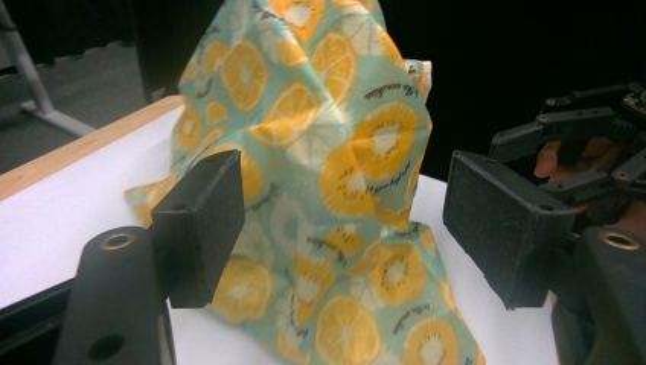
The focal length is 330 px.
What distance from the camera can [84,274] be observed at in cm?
6.0

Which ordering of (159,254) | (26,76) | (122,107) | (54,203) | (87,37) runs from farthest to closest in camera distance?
(87,37)
(122,107)
(26,76)
(54,203)
(159,254)

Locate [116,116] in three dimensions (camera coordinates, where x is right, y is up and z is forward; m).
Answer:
(-0.970, 0.310, 1.551)

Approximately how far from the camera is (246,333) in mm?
248

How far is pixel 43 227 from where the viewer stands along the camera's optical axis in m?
0.297

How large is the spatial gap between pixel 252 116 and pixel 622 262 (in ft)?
0.650

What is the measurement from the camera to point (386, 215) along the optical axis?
235 millimetres

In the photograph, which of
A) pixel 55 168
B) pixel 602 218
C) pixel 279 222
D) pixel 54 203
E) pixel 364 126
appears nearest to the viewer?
pixel 364 126

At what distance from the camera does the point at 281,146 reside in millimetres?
186

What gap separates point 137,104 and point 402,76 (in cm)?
180.9

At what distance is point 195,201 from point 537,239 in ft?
0.251

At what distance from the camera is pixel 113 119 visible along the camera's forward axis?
1.533m

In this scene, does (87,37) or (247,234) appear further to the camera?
(87,37)

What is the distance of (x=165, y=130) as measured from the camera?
0.434 m

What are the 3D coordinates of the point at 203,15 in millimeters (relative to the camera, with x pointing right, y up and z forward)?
(-459, 646, 1275)

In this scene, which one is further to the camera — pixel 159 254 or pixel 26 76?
pixel 26 76

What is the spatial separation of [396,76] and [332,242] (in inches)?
3.83

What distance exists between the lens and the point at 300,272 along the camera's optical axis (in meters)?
0.194

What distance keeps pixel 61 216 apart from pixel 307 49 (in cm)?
28.4

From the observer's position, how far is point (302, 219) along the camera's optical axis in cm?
18.9

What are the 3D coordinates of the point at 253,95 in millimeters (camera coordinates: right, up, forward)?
(-45, 57, 218)

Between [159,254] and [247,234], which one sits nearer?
[159,254]

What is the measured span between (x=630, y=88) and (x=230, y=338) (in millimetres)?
345
